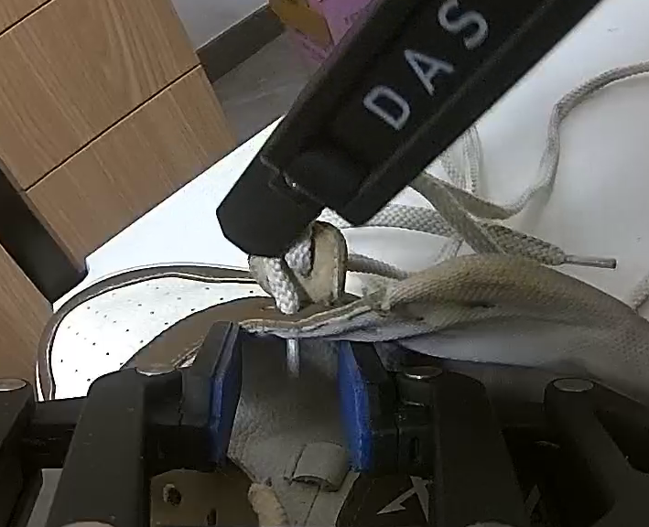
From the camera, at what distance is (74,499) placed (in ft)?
0.227

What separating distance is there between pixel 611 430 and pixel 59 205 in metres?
0.647

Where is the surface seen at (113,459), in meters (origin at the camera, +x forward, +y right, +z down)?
(0.077, -0.025, 0.024)

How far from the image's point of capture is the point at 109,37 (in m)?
0.600

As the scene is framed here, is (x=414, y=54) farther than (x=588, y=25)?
No

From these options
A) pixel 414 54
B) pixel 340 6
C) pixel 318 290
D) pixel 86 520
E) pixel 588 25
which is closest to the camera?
pixel 86 520

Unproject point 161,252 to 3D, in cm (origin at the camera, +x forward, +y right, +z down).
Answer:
(31.6, -7.6, -0.5)

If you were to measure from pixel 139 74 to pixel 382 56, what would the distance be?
60.0cm

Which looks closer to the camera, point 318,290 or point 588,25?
point 318,290

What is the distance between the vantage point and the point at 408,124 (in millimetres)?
100

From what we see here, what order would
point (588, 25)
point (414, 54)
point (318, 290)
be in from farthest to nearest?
point (588, 25)
point (318, 290)
point (414, 54)

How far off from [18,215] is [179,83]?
0.413 meters

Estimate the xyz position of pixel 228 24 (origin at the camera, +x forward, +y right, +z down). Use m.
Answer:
(1.179, -0.173, -0.431)

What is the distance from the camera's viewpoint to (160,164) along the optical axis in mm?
705

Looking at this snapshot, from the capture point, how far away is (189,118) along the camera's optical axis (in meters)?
0.699

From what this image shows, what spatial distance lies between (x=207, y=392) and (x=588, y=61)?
27.5 centimetres

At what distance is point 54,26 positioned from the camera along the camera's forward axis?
562 millimetres

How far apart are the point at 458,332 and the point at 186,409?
55 millimetres

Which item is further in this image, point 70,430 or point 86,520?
point 70,430

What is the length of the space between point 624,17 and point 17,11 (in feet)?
1.607

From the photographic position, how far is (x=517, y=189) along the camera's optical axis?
0.270m

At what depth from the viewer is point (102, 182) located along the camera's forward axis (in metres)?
0.671

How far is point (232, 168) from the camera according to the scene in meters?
0.339
